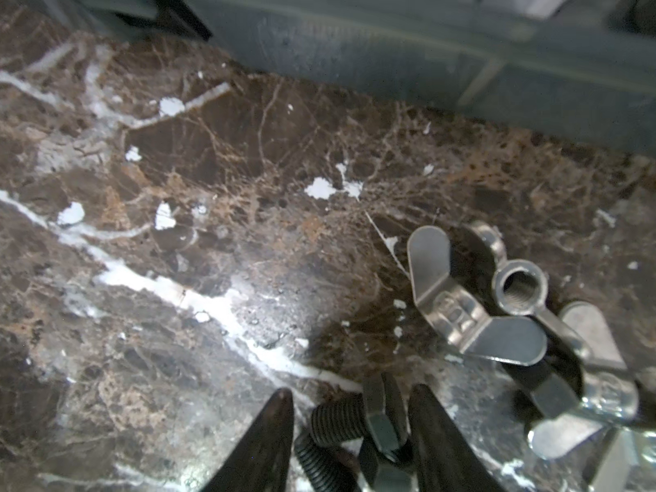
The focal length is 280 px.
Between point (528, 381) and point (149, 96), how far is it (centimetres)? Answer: About 16.5 cm.
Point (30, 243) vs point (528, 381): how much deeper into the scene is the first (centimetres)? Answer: About 4.1 cm.
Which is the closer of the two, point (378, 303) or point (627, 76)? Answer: Point (627, 76).
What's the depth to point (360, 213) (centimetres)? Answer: About 10.4 cm.
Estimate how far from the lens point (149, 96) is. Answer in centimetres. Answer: About 11.1 cm.
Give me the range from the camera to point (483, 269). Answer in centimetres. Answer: About 9.2 cm.
